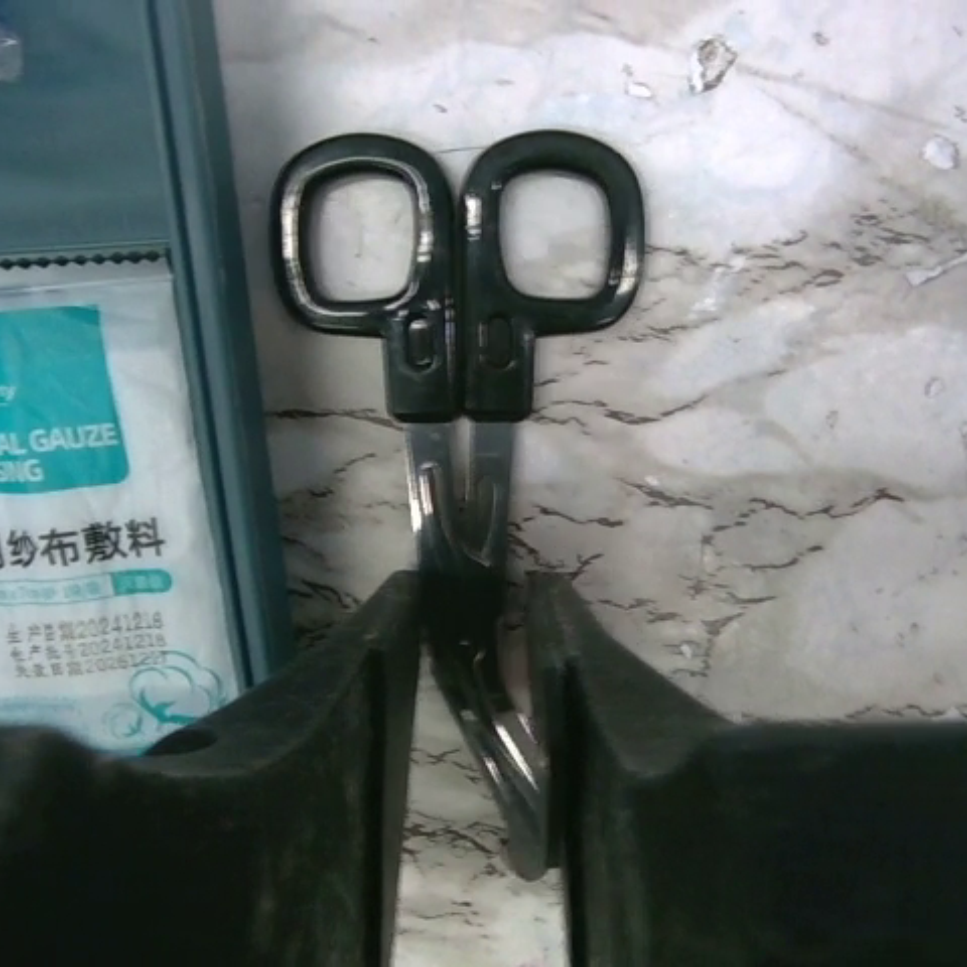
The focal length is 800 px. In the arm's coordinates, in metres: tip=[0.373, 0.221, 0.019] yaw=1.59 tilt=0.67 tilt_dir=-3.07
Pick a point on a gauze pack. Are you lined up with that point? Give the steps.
Gauze pack: pixel (27, 391)
Where the gripper would land, going straight down: (475, 584)
Offset right in the image ≈ -0.077 m
Offset up in the image ≈ 0.036 m
Image right, in the arm's axes = (cos(yaw), sin(yaw)) = (cos(1.59), sin(1.59)) = (-0.019, 1.000)
Image up, in the arm's axes = (-sin(yaw), cos(yaw)) = (-1.000, -0.019)
Move = offset right * image right + offset up * image up = -0.077 * (-0.019, 1.000) + 0.036 * (-1.000, -0.019) = (-0.035, -0.078) m
New position = tip + move = (0.373, 0.221) + (-0.035, -0.078) = (0.338, 0.143) m
Distance to move = sqrt((-0.035)^2 + (-0.078)^2) = 0.085 m
Lined up (within 0.02 m)? 0.085 >= 0.02, so no
